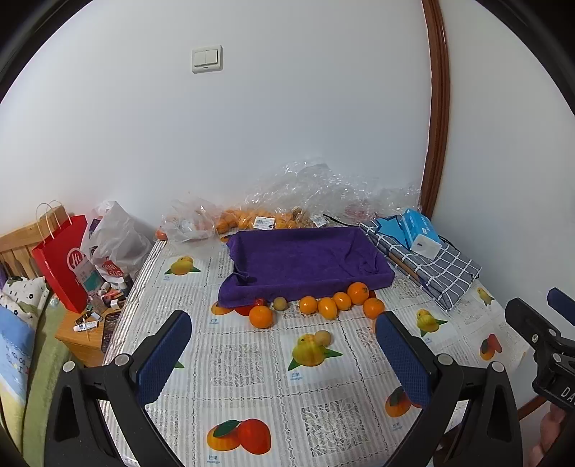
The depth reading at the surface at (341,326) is 36.3 cm.
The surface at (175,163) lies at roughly 58.6 cm from the camera.
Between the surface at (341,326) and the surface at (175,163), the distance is 62.7 cm.
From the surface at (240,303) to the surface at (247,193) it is 38.2 cm.
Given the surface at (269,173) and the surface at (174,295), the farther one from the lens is the surface at (269,173).
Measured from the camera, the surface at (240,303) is 39.2 cm away.
